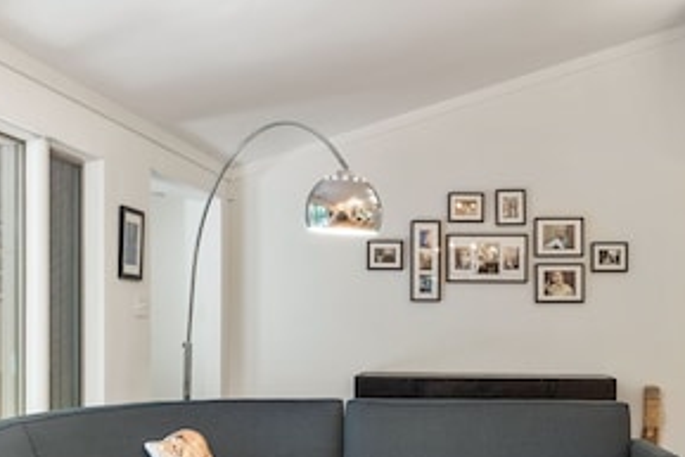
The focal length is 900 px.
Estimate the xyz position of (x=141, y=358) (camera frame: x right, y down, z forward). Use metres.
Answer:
(-1.26, 0.84, 5.86)

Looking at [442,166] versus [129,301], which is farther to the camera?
[442,166]

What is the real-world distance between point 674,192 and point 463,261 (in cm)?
181

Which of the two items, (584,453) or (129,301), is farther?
(129,301)

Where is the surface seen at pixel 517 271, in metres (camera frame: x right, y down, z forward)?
(1.43, 0.34, 7.24)

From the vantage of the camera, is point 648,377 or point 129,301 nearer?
point 129,301

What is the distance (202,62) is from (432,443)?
245 cm

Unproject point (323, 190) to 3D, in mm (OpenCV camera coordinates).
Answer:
(-71, -154, 3884)

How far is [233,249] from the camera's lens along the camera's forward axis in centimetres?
767

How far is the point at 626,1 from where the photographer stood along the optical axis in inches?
245

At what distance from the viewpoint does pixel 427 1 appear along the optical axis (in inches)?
206

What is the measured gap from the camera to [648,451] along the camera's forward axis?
4.08 metres

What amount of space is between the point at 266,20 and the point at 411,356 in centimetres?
341

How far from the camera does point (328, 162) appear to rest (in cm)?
770

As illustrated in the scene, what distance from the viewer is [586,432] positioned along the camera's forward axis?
451cm

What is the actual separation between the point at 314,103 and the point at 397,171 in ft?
4.04

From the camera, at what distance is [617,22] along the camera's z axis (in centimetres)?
664

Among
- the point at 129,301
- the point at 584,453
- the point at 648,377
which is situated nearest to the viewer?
the point at 584,453

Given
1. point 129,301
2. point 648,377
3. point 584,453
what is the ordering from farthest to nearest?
point 648,377 > point 129,301 > point 584,453

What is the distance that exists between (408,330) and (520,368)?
3.19 feet

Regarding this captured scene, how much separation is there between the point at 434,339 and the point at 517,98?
210 centimetres

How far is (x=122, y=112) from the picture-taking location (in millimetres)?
5714

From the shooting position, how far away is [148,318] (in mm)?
6004
